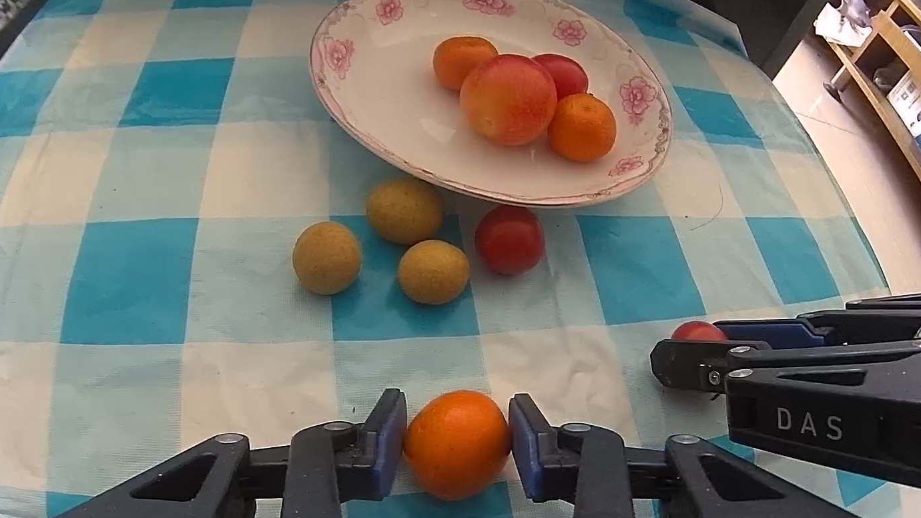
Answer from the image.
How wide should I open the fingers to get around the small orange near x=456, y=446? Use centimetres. 3.0 centimetres wide.
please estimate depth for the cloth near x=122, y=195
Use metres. It's about 0.182 metres away.
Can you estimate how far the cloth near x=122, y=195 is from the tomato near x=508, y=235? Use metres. 0.170 metres or so.
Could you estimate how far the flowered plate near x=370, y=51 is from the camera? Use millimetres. 241 millimetres from the camera.
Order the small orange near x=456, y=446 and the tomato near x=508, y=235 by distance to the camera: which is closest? The small orange is the nearer one.
